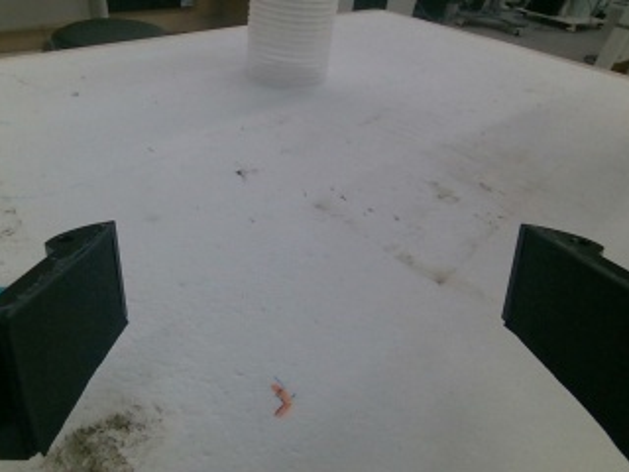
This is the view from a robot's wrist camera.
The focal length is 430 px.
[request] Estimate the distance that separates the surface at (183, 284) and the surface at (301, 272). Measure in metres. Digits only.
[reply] 0.050
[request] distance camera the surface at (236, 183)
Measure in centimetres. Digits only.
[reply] 23.2
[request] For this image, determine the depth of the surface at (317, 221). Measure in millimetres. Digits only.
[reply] 216
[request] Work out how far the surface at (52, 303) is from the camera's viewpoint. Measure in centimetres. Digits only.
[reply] 6.5
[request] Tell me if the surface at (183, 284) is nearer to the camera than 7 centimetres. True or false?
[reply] False.
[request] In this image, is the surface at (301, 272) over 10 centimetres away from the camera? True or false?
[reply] True.
